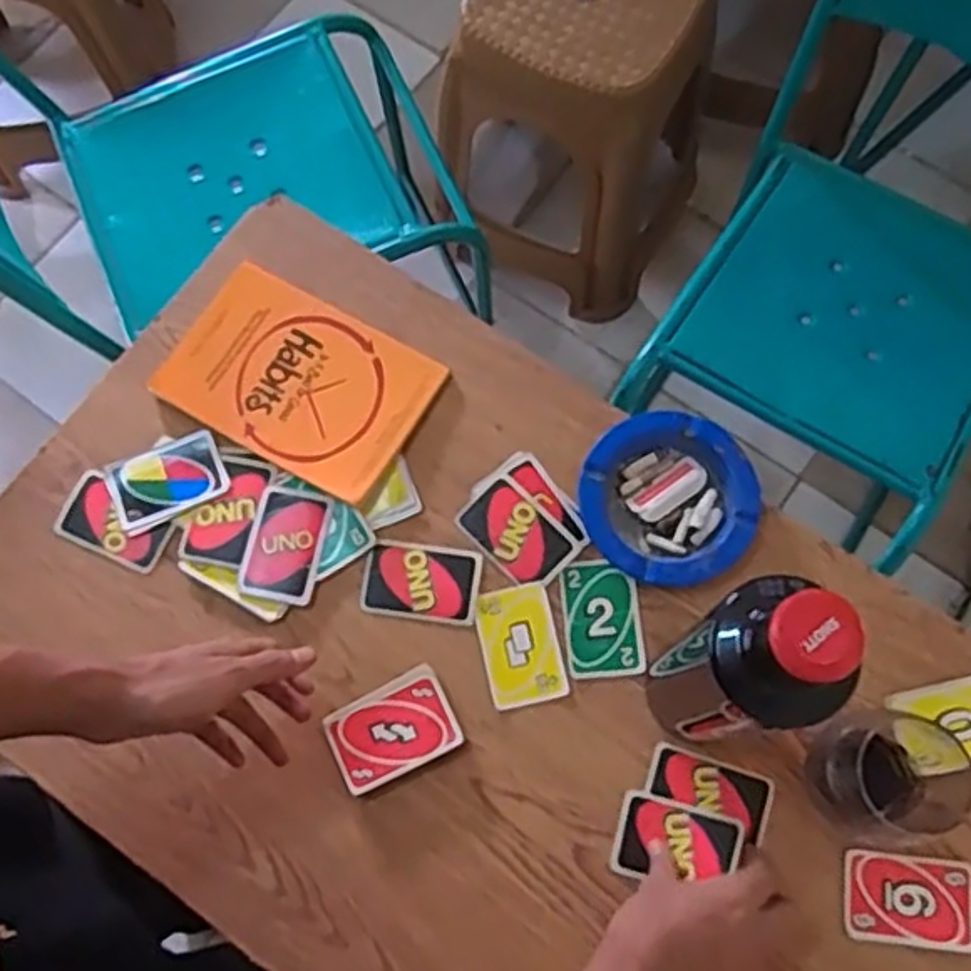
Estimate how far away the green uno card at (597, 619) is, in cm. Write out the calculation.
Edge pixels: (595, 559), (608, 678)
True size: about 8.7 cm
Size in pixels = sqrt((608 - 595)^2 + (678 - 559)^2) = 120 px
Focal length: about 970 px
Distance = focal length * true size / size in pixels = 970 * 8.7 / 120 = 70.3 cm
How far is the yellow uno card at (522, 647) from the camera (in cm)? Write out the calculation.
Edge pixels: (506, 588), (533, 705)
True size: about 8.7 cm
Size in pixels = sqrt((533 - 506)^2 + (705 - 588)^2) = 120 px
Distance = focal length * true size / size in pixels = 970 * 8.7 / 120 = 70.3 cm
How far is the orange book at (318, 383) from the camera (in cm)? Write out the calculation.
Edge pixels: (193, 323), (406, 441)
True size: about 19.0 cm
Size in pixels = sqrt((406 - 193)^2 + (441 - 323)^2) = 244 px
Distance = focal length * true size / size in pixels = 970 * 19.0 / 244 = 75.5 cm
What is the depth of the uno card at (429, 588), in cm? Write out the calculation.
Edge pixels: (363, 575), (478, 590)
True size: about 8.5 cm
Size in pixels = sqrt((478 - 363)^2 + (590 - 575)^2) = 116 px
Distance = focal length * true size / size in pixels = 970 * 8.5 / 116 = 71.1 cm
